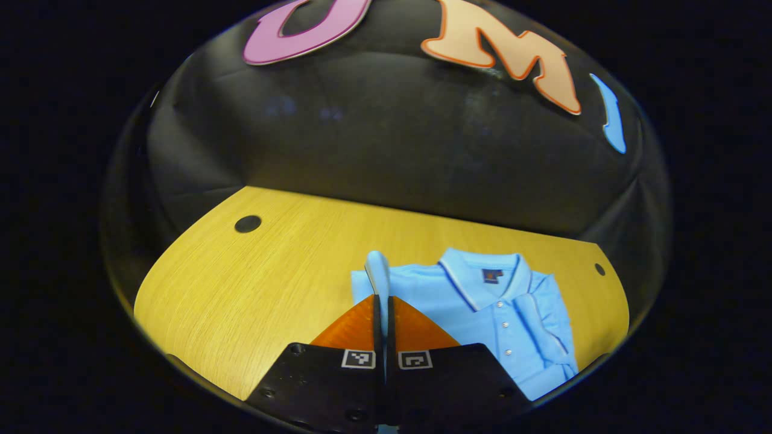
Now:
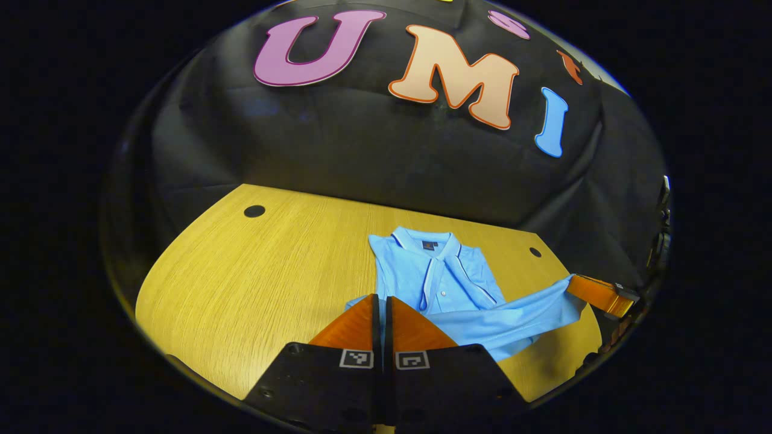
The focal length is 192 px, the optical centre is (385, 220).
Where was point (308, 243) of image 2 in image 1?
[313, 278]
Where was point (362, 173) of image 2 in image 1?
[397, 168]
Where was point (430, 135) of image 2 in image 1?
[491, 113]
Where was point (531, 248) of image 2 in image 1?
[596, 265]
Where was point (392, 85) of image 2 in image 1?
[427, 44]
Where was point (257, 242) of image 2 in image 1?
[245, 272]
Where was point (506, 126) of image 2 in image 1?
[577, 111]
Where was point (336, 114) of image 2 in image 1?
[350, 85]
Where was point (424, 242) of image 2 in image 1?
[485, 271]
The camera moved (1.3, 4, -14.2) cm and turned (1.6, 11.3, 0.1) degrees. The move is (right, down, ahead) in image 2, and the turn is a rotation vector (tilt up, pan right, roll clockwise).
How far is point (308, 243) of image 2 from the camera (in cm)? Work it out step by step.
In image 1: (313, 278)
Lens distortion: too large to triangulate
Depth ≈ 33.5 cm
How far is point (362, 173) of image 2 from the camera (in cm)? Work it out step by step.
In image 1: (397, 168)
Lens distortion: too large to triangulate
Depth ≈ 45.2 cm
